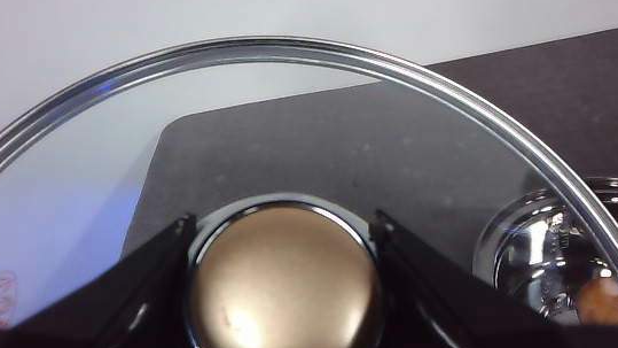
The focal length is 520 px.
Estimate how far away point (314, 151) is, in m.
0.818
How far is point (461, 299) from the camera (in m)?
0.087
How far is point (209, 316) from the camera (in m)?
0.101
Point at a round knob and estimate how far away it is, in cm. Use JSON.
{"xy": [287, 312], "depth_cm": 10.0}
